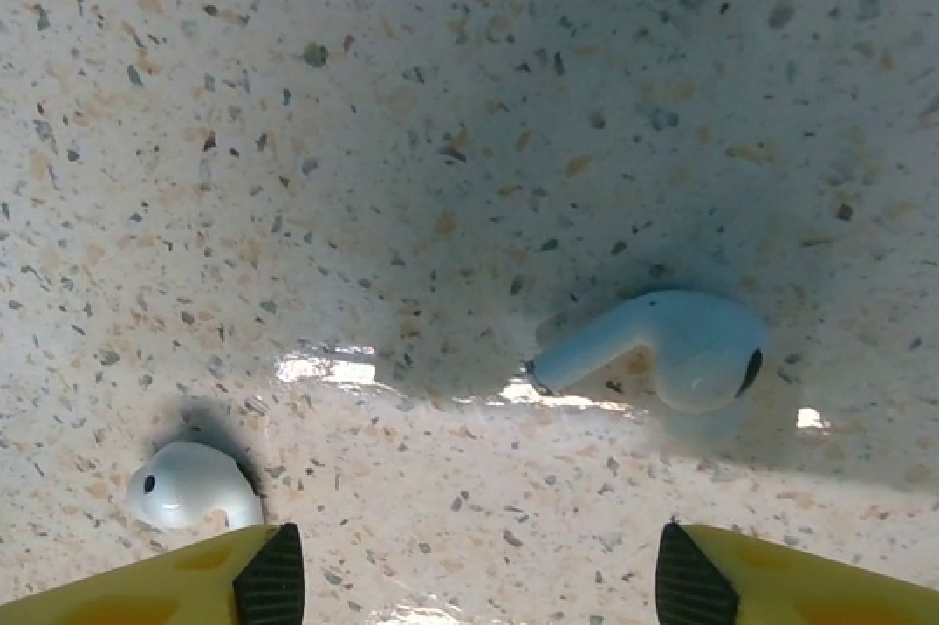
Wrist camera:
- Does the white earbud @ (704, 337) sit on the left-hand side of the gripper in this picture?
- no
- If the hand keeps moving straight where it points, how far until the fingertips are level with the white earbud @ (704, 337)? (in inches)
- 0.7 inches
